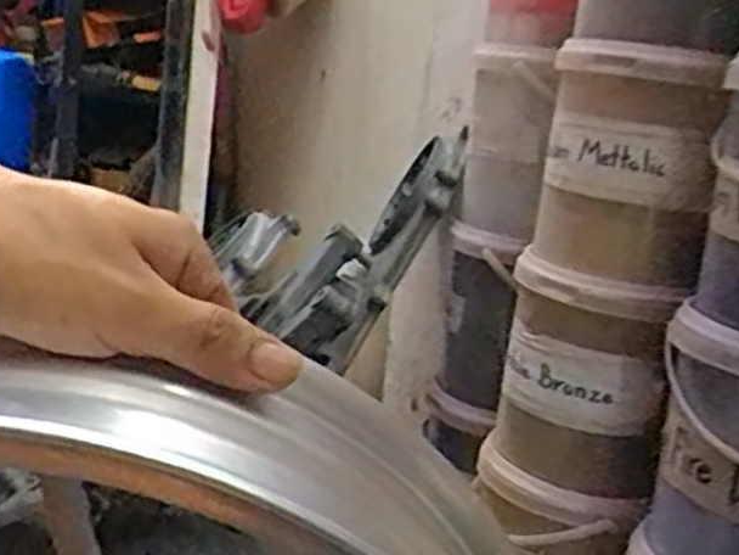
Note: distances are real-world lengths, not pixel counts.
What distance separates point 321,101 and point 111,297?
144.1 cm

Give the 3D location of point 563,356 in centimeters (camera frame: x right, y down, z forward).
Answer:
(14.9, 6.1, 73.3)

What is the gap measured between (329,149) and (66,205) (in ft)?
4.359

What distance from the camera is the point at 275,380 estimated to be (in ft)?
0.971

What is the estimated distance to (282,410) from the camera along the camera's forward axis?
310 mm

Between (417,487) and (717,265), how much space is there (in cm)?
38.3

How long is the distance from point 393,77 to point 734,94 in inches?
29.08

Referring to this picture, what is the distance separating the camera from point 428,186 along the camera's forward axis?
3.107ft

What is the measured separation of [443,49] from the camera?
1.085 metres

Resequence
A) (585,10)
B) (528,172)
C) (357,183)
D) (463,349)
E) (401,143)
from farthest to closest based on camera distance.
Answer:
1. (357,183)
2. (401,143)
3. (463,349)
4. (528,172)
5. (585,10)

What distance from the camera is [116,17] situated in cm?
234.2

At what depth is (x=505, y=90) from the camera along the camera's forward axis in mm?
839

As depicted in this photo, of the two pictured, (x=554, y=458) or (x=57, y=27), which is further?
(x=57, y=27)

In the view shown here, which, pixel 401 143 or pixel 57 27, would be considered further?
pixel 57 27

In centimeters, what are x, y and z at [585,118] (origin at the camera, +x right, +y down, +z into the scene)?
(16.3, -12.0, 72.1)

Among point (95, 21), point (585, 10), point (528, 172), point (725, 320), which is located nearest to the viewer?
point (725, 320)

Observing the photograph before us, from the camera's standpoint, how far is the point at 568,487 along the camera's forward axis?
2.450 ft

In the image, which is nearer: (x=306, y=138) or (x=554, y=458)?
(x=554, y=458)

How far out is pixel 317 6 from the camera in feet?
5.324

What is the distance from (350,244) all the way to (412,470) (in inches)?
23.61

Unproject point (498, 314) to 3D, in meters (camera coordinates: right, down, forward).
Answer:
(0.120, 0.034, 0.877)

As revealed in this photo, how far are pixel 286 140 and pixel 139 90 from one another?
75.8 centimetres

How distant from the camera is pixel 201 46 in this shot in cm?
157.0
